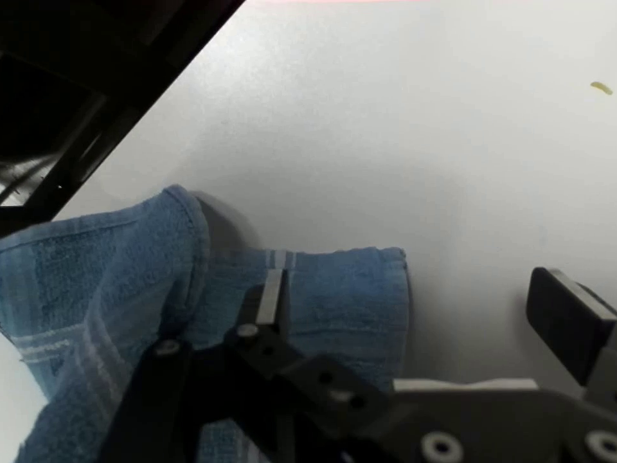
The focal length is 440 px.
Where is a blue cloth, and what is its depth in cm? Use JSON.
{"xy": [103, 281], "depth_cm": 16.9}
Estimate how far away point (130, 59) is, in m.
0.50
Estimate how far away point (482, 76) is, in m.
0.21
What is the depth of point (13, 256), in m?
0.20
